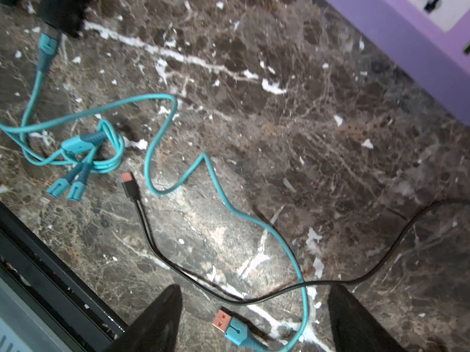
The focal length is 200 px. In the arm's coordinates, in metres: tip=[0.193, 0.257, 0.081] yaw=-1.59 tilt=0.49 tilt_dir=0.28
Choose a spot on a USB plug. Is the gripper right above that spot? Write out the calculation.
USB plug: at (233, 329)
Spot straight below the gripper: (267, 245)
Offset right in the image ≈ -0.028 m
Offset up in the image ≈ -0.066 m
Image right, in the arm's axes = (cos(yaw), sin(yaw)) = (cos(-1.59), sin(-1.59)) = (-0.019, -1.000)
Image up, in the arm's axes = (-sin(yaw), cos(yaw)) = (1.000, -0.019)
Move = offset right × image right + offset up × image up = -0.028 × (-0.019, -1.000) + (-0.066) × (1.000, -0.019) = (-0.065, 0.029) m
Target = tip + move = (0.193, 0.257) + (-0.065, 0.029) = (0.128, 0.286) m
Distance to move = √((-0.065)² + 0.029²) = 0.071 m
Lined up (within 0.02 m)? 0.071 ≥ 0.02, so no
